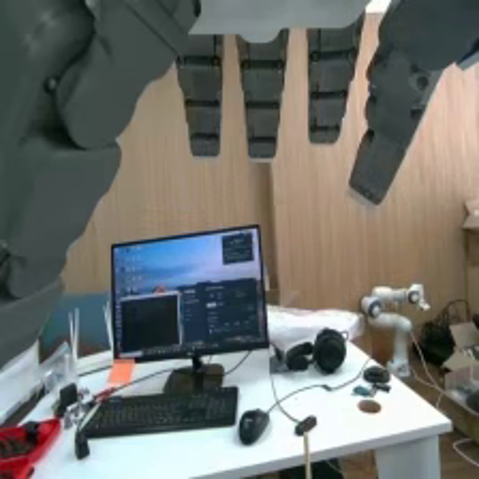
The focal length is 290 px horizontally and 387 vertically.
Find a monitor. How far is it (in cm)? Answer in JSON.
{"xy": [197, 296], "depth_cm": 102.2}
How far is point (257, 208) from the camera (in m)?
2.783
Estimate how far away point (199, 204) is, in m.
2.739
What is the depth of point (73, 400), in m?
0.951
